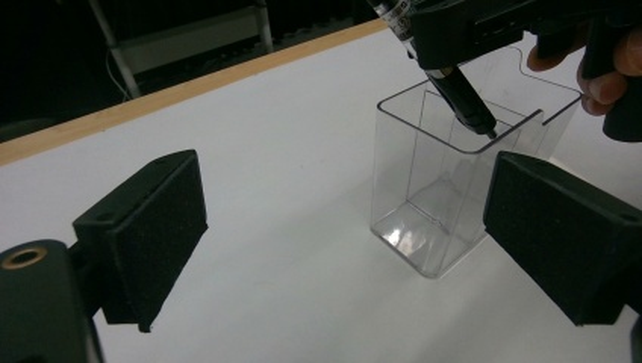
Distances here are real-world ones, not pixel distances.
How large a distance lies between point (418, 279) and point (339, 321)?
0.06m

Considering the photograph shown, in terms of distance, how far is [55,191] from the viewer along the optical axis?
29.7cm

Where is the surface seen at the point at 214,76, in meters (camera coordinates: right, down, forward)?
(-0.165, -0.164, 0.508)

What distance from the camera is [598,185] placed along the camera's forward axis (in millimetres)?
264

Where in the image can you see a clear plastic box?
(442, 188)

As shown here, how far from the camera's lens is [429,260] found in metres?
0.20

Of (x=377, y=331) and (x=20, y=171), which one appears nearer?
(x=377, y=331)

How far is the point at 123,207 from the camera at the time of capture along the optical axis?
64mm

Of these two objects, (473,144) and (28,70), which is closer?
(473,144)

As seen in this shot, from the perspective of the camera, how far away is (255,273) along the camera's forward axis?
22.2 cm

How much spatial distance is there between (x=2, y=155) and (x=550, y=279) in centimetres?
52.2

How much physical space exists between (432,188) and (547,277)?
10.0 cm

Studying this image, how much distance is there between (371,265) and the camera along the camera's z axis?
222 millimetres

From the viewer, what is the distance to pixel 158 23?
5.317 ft

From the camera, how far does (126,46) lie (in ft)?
4.90

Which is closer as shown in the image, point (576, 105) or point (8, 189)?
point (576, 105)

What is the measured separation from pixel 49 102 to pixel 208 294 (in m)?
1.87

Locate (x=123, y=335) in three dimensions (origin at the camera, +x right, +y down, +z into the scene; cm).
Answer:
(-11.8, 9.2, 19.5)
